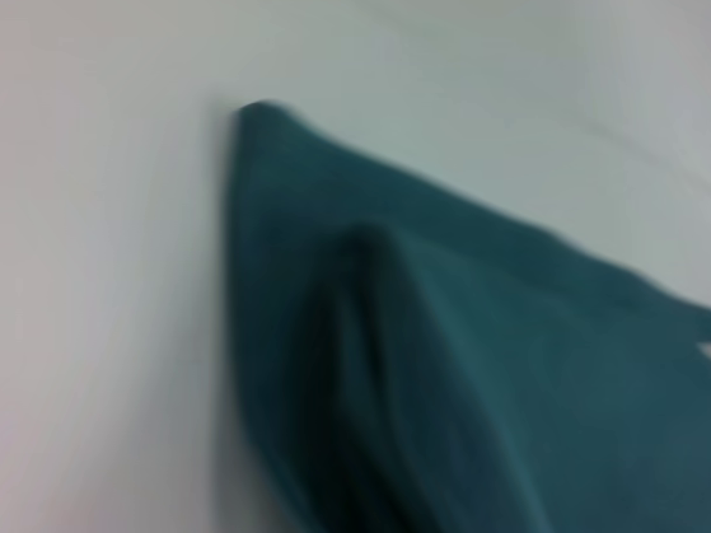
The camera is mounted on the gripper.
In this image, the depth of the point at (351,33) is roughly 38 centimetres.
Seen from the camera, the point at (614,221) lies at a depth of 47 centimetres.
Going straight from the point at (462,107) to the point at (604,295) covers 12 centimetres.
